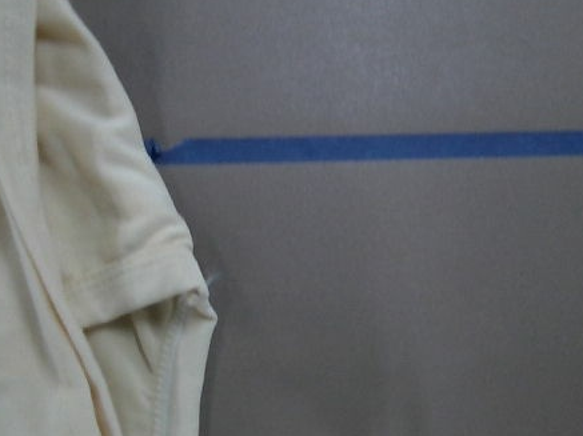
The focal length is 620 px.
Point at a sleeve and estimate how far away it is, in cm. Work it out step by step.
Pixel: (132, 279)
Endpoints: (67, 293), (195, 261)
Span in the image = √((195 − 67)² + (293 − 261)²) = 132 px
True span ≈ 4.8 cm
Depth = focal length × true span / span in the image = 620 × 4.8 / 132 = 22.5 cm
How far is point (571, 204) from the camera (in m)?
0.239
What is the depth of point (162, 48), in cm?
23.6
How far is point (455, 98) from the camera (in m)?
0.241
